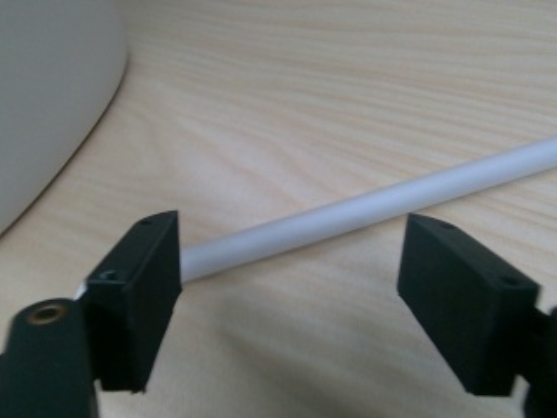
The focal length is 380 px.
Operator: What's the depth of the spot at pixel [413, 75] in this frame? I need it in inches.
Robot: About 7.0 in.
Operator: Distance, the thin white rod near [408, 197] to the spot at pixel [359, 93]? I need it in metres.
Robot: Close to 0.060 m.
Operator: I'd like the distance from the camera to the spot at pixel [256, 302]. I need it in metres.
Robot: 0.126 m or so.
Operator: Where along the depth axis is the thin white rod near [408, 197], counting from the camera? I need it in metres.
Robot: It's 0.140 m away.
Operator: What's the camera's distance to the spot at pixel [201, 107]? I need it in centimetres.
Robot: Depth: 17.3 cm.
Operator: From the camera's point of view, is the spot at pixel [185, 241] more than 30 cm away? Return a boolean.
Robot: False
